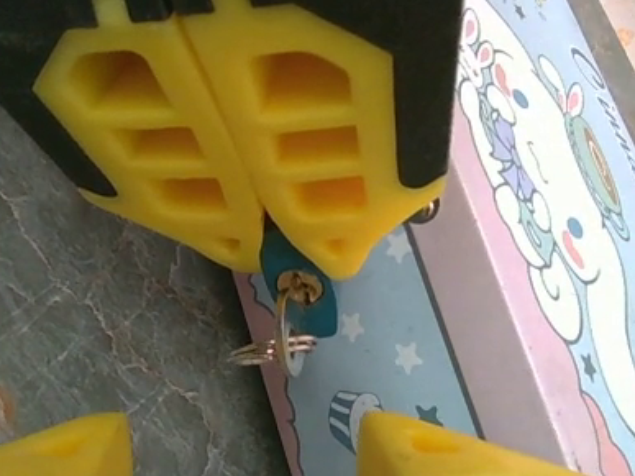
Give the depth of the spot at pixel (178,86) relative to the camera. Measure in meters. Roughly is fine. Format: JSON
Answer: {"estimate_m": 0.07}
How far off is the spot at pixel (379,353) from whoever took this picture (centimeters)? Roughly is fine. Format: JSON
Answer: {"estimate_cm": 15}
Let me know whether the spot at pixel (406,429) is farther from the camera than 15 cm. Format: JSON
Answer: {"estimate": false}
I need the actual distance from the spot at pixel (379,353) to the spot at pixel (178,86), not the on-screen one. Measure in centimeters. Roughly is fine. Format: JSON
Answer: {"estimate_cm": 9}
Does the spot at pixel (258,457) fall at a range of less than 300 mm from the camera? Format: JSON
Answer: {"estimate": true}
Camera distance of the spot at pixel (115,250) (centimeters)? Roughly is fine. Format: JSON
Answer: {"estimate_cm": 17}
